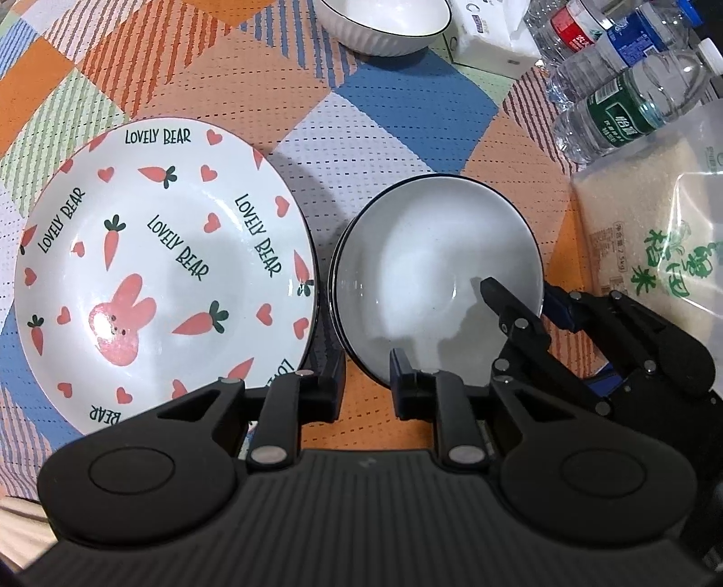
The point at (200, 46) or the point at (101, 169), farther from camera? Format: JSON

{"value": "point at (200, 46)"}

The plates seen at (157, 270) or the point at (333, 116), farther from camera? Format: JSON

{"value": "point at (333, 116)"}

The top bowl seen at (434, 270) or the point at (308, 205), farther from camera? Format: JSON

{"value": "point at (308, 205)"}

The point at (585, 298) or the point at (419, 435), farther from camera? Format: JSON

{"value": "point at (419, 435)"}

What's the distance from my viewpoint to the point at (167, 53)? Report lengths in inches. Format: JSON

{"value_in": 8}

What distance separates the plates seen at (157, 270) from the top bowl seen at (434, 270)? Report lengths in inches. Format: JSON

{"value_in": 7}

Please determine how far apart the point at (419, 435) and the point at (308, 205) are. Report lengths in inches. Format: JSON

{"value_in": 7}

Distance, the point at (333, 116) to the point at (101, 169)? Report lengths in inches. Format: JSON

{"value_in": 7}

